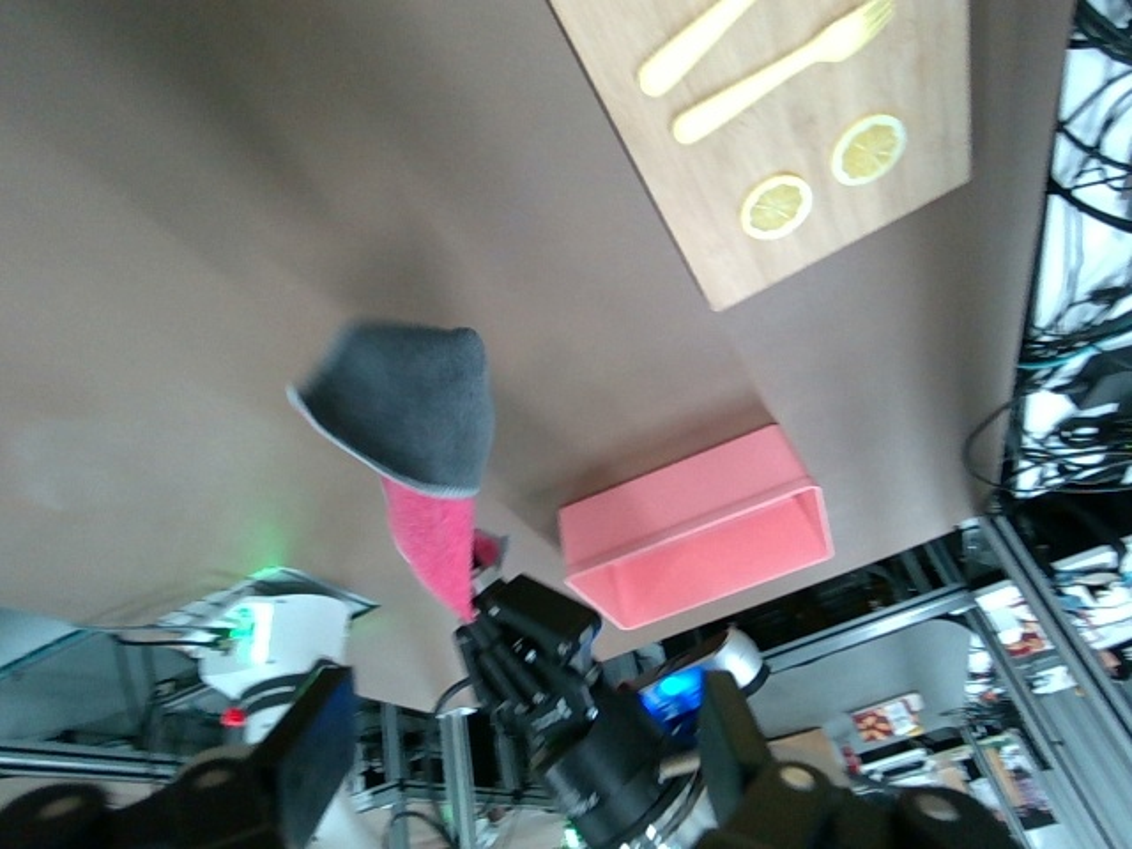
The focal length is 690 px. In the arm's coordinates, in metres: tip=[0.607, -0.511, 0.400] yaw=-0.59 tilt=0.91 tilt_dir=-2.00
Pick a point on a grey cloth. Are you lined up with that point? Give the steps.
Grey cloth: at (430, 414)
Going straight down, the gripper lands: above the picture
Gap right in the picture ≈ -0.033 m
Gap up in the picture ≈ -0.169 m
Picture right, in the arm's axes = (cos(yaw), sin(yaw)) = (cos(-0.59), sin(-0.59)) = (0.831, -0.556)
Picture up, in the arm's axes = (-sin(yaw), cos(yaw)) = (0.556, 0.831)
Move = gap right * picture right + gap up * picture up = -0.033 * (0.831, -0.556) + (-0.169) * (0.556, 0.831) = (-0.121, -0.122) m
Goal = tip + move = (0.607, -0.511) + (-0.121, -0.122) = (0.486, -0.633) m
Distance to move = sqrt((-0.121)^2 + (-0.122)^2) = 0.172 m
Lined up (within 0.02 m)? 0.172 >= 0.02, so no
